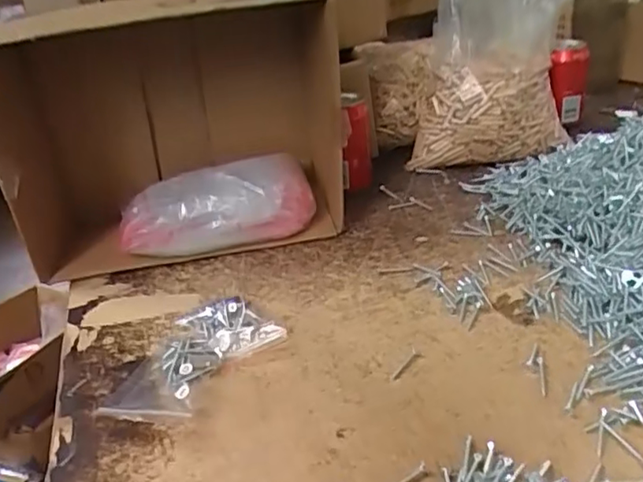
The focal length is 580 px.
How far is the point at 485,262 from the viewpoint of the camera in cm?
55.8

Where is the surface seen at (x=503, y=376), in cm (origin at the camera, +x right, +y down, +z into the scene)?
(13.2, 9.8, 42.3)

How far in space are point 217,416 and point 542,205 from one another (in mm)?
399

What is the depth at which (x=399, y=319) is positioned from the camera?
1.630ft

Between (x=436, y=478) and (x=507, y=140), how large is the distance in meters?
0.523

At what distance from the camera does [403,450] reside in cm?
37.2

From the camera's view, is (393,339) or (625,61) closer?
(393,339)

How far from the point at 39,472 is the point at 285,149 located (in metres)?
0.961

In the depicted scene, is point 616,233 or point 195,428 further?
point 616,233

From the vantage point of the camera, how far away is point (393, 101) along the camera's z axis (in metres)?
0.864

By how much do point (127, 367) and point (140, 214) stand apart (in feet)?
0.555

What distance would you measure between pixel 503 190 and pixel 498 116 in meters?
0.114

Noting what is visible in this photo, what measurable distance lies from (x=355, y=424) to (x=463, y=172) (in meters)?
0.461

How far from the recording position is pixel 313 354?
466mm

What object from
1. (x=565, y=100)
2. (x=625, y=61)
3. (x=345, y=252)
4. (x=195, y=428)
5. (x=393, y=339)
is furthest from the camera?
(x=625, y=61)

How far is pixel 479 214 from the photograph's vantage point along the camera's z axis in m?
0.653

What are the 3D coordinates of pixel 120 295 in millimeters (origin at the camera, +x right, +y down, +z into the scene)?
(-198, 54, 573)

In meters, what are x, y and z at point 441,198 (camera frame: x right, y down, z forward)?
(0.144, -0.051, 0.702)

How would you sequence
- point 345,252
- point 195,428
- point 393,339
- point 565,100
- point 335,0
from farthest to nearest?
point 565,100, point 345,252, point 335,0, point 393,339, point 195,428

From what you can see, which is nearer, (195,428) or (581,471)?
(581,471)

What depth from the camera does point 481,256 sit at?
22.63 inches

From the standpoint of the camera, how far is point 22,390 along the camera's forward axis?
1.147m

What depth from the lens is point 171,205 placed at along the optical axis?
584 mm
